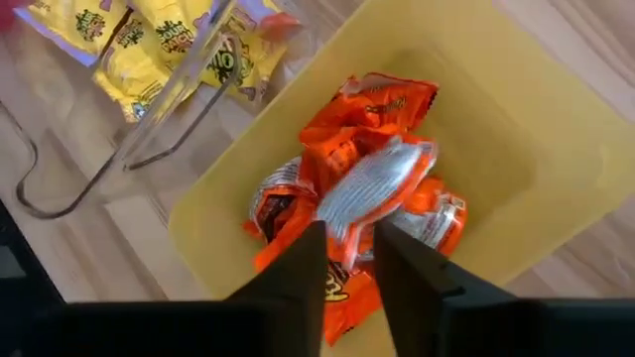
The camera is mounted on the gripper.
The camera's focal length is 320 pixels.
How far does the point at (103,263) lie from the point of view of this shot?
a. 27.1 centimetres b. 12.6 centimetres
a. 27.1 centimetres
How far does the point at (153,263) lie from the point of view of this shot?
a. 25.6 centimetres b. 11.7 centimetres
a. 25.6 centimetres
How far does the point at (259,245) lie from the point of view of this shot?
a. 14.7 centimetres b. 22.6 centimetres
b. 22.6 centimetres
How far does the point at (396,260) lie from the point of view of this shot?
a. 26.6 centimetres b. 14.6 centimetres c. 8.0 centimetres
c. 8.0 centimetres
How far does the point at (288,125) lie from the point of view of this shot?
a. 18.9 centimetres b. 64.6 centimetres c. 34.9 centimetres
a. 18.9 centimetres
